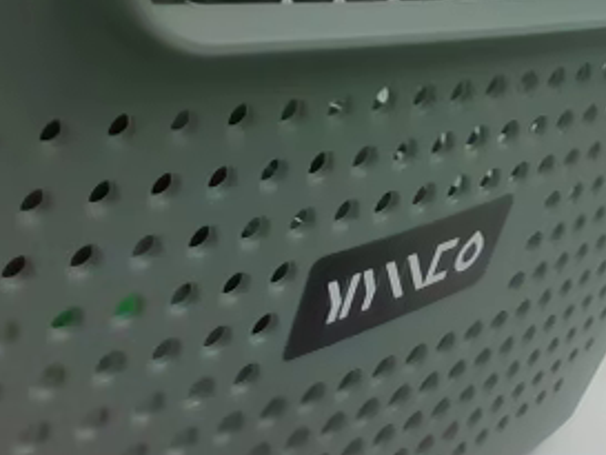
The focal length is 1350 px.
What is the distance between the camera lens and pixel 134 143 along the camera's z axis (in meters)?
0.177

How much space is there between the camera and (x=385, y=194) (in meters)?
0.225

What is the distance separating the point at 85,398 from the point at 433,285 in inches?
3.16

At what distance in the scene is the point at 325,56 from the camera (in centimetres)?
19.1

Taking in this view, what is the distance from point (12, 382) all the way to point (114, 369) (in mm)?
18

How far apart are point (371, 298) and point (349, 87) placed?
53 millimetres

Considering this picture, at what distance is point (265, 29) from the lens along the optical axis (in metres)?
0.174

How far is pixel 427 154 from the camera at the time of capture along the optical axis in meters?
0.227

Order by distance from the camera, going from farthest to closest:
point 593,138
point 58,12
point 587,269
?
1. point 587,269
2. point 593,138
3. point 58,12

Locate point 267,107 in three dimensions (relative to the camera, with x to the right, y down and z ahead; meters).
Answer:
(-0.005, -0.017, 0.190)

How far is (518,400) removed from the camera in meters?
0.334

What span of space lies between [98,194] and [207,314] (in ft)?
0.120

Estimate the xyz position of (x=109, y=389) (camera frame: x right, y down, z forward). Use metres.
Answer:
(-0.028, 0.024, 0.203)

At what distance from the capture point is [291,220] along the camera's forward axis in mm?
210

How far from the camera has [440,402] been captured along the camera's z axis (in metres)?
0.296

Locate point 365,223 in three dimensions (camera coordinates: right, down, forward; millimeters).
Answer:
(10, -1, 225)

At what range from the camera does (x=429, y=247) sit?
0.247 meters

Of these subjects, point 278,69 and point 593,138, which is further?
point 593,138

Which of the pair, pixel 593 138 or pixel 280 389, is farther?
pixel 593 138

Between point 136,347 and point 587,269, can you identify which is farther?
point 587,269

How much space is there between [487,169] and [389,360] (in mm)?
43

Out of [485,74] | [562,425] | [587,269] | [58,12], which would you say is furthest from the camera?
[562,425]

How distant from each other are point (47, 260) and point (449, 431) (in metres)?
0.151
